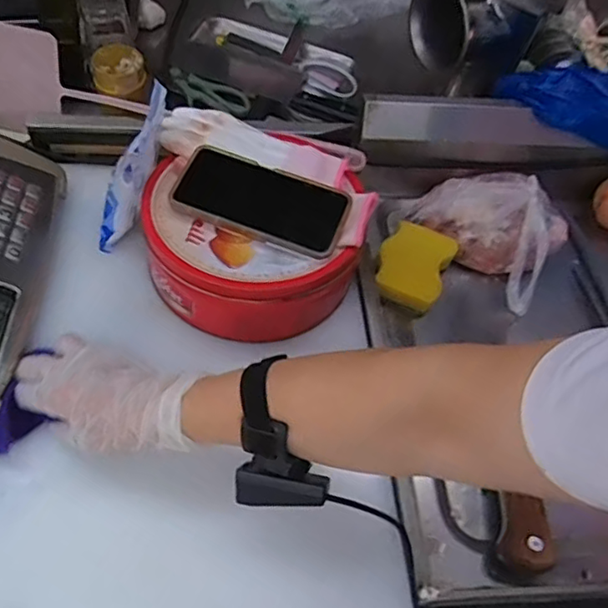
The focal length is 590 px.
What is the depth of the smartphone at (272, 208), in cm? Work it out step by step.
Edge pixels: (182, 173), (342, 229)
Physical size across the view ≈ 16.7 cm
Size in pixels = √((342 - 182)² + (229 - 173)²) = 170 px
Depth = focal length × physical size / size in pixels = 590 × 16.7 / 170 = 58.0 cm
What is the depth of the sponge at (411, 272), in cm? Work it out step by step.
Edge pixels: (427, 227), (396, 304)
Physical size across the view ≈ 9.1 cm
Size in pixels = √((427 - 396)² + (304 - 227)²) = 83 px
Depth = focal length × physical size / size in pixels = 590 × 9.1 / 83 = 64.7 cm
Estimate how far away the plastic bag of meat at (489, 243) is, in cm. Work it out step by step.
Edge pixels: (397, 200), (534, 292)
Physical size across the view ≈ 19.4 cm
Size in pixels = √((534 - 397)² + (292 - 200)²) = 165 px
Depth = focal length × physical size / size in pixels = 590 × 19.4 / 165 = 69.4 cm
